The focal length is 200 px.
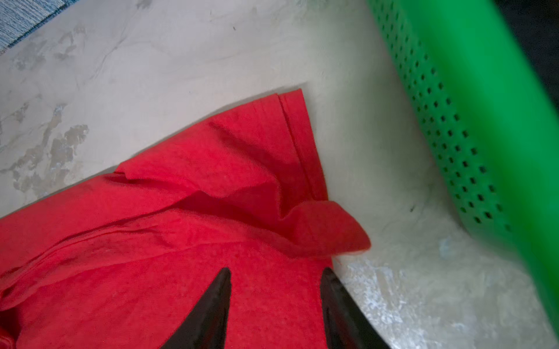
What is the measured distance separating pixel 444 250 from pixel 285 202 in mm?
104

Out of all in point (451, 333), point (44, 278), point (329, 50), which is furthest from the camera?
point (44, 278)

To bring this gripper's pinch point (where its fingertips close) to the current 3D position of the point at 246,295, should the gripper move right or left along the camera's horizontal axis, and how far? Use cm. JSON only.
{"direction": "left", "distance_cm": 2.1}

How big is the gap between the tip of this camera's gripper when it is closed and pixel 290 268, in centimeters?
5.1

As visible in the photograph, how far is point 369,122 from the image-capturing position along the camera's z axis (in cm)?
14.4

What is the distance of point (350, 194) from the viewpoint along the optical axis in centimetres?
14.1

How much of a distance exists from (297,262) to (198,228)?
82mm

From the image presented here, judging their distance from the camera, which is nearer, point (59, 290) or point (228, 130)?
point (228, 130)

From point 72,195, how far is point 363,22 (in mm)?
299

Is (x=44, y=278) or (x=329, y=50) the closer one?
(x=329, y=50)

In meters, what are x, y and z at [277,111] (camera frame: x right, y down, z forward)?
(0.001, -0.045, 0.155)

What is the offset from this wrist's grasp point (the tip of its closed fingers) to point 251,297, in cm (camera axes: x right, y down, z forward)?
(-1.7, 3.6, 5.2)

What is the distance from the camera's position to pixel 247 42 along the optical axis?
0.183 m

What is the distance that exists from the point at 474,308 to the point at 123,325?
0.258 m

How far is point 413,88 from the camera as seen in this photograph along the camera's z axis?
4.54 inches

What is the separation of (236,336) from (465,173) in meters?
0.172

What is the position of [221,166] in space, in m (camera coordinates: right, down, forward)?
(-0.044, -0.005, 0.156)

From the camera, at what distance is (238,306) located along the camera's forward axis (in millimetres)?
147

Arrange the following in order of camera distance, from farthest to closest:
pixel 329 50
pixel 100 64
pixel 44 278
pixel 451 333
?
1. pixel 100 64
2. pixel 44 278
3. pixel 329 50
4. pixel 451 333

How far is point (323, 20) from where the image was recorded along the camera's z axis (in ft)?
0.545

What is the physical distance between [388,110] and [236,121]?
11.5 cm

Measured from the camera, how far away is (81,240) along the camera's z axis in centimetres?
18.1

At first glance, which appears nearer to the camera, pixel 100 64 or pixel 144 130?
pixel 144 130

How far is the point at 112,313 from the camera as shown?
0.564 feet

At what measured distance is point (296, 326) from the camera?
13.5cm

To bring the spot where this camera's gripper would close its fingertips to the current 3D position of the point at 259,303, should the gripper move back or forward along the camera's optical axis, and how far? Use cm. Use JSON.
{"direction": "forward", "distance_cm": 5.0}

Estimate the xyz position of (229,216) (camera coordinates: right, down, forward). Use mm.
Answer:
(-36, 32, 152)
